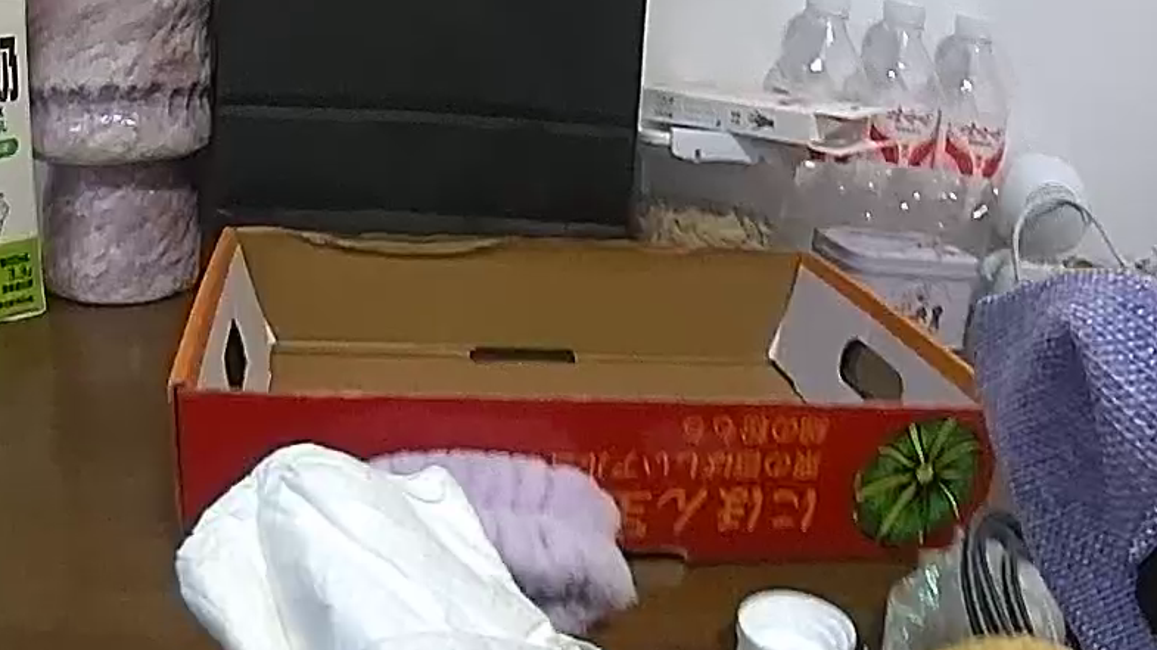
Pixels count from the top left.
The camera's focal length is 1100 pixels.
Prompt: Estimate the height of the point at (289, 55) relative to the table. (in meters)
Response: 0.158

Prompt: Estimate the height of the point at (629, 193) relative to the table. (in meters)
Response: 0.083

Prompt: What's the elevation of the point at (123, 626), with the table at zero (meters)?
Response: 0.000

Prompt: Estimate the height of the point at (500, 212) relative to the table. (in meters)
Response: 0.067

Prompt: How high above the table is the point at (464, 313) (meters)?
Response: 0.027

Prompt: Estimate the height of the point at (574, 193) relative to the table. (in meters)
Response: 0.081

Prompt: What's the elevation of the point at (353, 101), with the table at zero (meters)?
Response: 0.131

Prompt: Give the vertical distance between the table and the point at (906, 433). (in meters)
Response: 0.060

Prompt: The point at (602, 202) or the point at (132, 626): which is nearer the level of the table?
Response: point at (132, 626)

